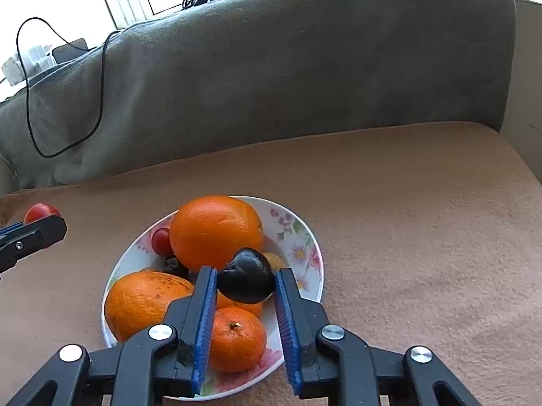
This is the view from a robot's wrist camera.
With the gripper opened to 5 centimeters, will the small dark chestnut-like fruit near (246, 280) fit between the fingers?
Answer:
Yes
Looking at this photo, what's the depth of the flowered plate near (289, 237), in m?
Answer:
About 0.229 meters
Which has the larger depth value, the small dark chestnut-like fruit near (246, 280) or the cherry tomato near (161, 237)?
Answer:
The cherry tomato
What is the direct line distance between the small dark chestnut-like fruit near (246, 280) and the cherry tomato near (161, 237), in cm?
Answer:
About 15.4 centimeters
